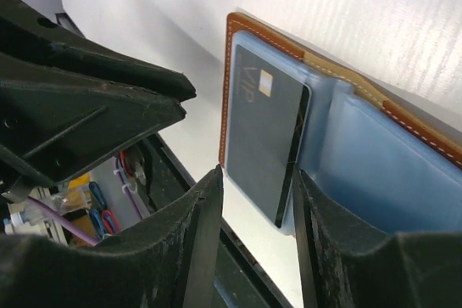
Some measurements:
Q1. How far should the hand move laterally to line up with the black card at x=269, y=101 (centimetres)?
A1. 0.6cm right.

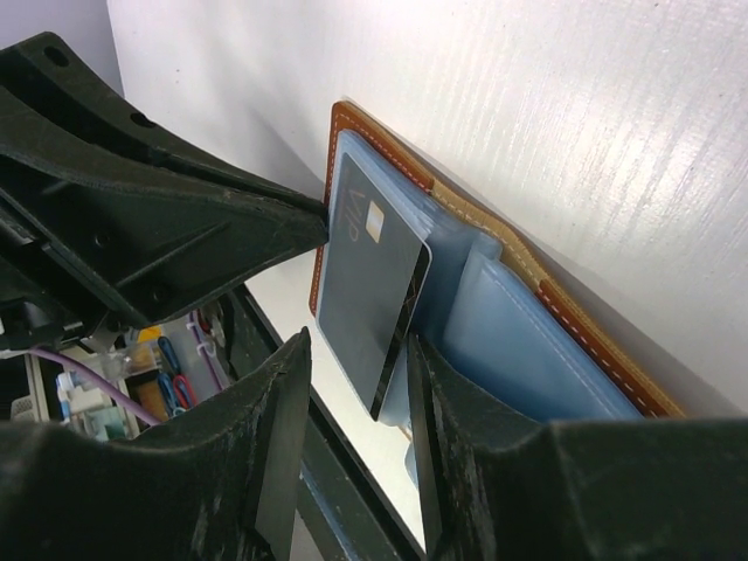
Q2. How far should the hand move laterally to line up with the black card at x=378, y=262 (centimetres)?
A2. 0.6cm right.

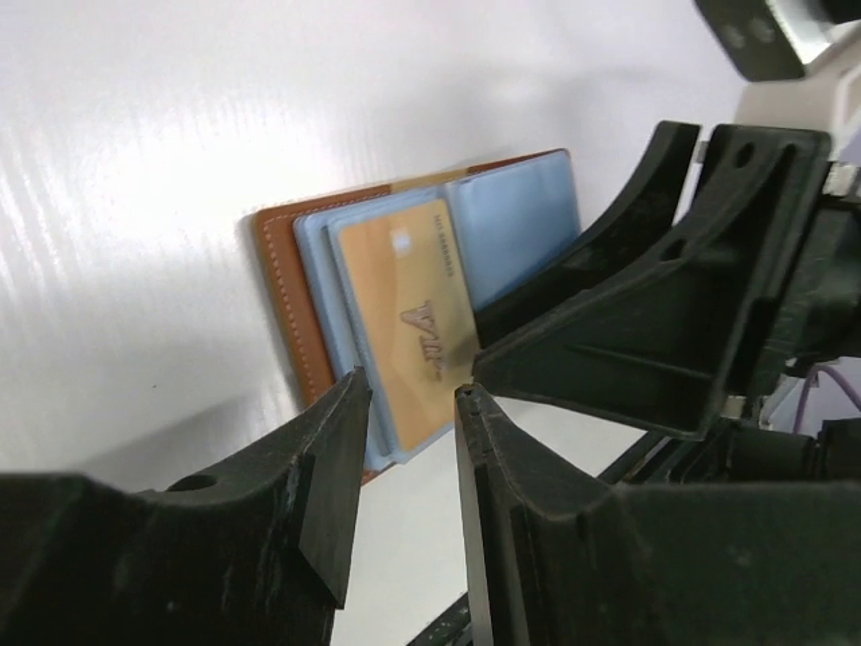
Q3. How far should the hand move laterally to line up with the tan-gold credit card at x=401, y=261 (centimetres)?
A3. 0.6cm left.

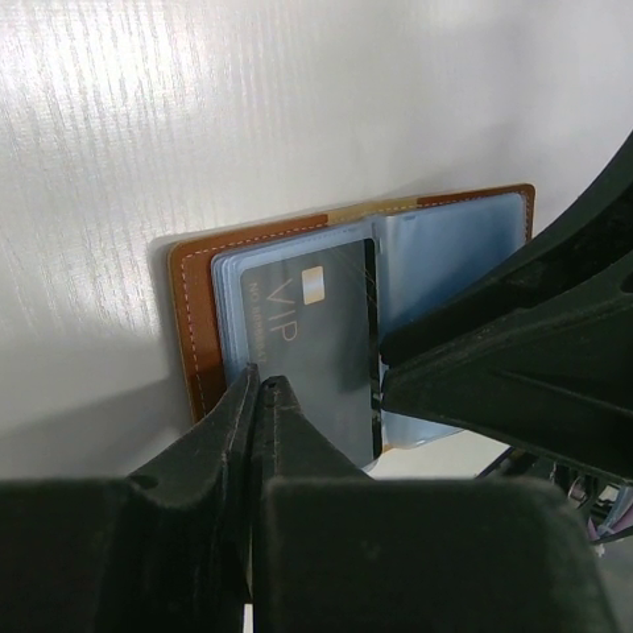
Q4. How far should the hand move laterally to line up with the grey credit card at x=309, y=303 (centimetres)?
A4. 1.3cm right.

